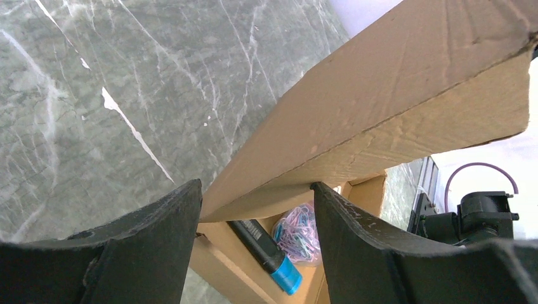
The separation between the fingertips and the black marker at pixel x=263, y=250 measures 14 cm.
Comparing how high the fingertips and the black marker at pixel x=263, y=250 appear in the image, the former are higher.
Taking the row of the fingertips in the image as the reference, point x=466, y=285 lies below it.
